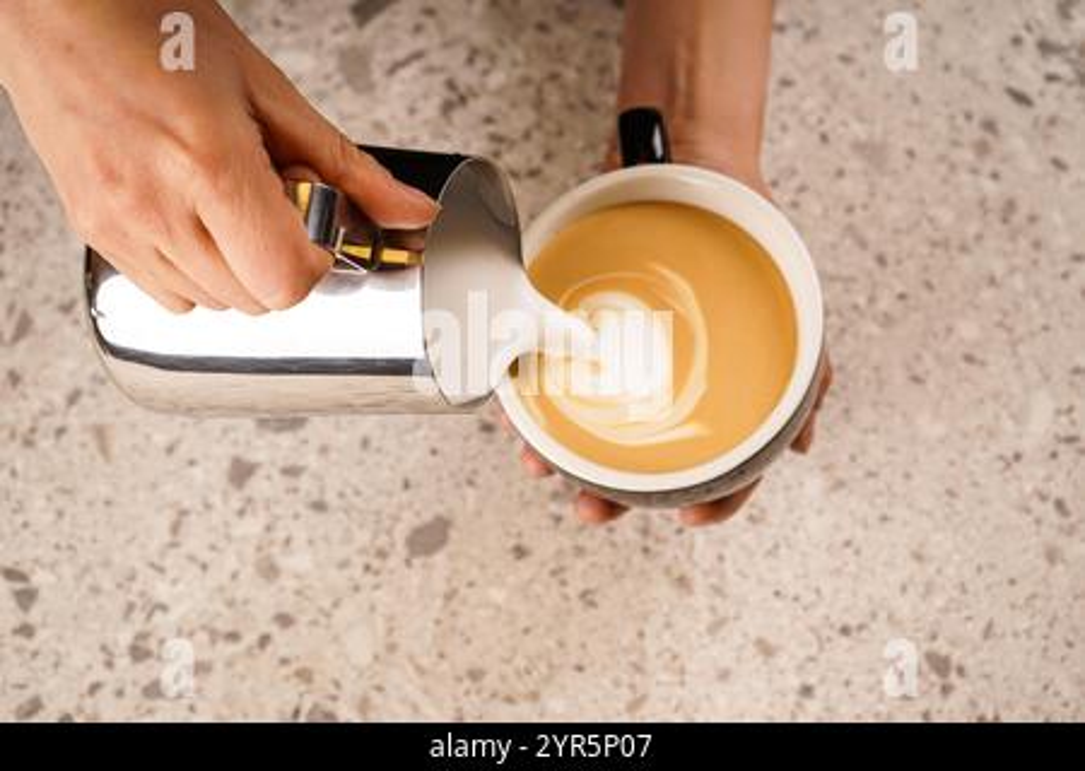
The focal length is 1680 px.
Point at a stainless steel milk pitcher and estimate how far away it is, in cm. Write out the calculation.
Location: (336, 316)
Opposite edges: (119, 384), (519, 234)
Span in the image = sqrt((519 - 119)^2 + (384 - 234)^2) = 427 px
Physical span: about 12.7 cm
Distance from the camera = focal length * physical span / span in the image = 1680 * 12.7 / 427 = 50.0 cm
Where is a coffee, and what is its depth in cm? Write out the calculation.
Location: (698, 336)
Opposite edges: (649, 471), (681, 206)
Span in the image = sqrt((681 - 649)^2 + (471 - 206)^2) = 267 px
Physical span: about 9.0 cm
Distance from the camera = focal length * physical span / span in the image = 1680 * 9.0 / 267 = 56.6 cm
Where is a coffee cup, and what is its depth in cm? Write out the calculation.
Location: (782, 254)
Opposite edges: (657, 114), (695, 499)
Span in the image = sqrt((695 - 657)^2 + (499 - 114)^2) = 387 px
Physical span: about 12.9 cm
Distance from the camera = focal length * physical span / span in the image = 1680 * 12.9 / 387 = 56.0 cm
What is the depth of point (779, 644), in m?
0.625
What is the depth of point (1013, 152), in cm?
65.8
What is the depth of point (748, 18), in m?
0.646
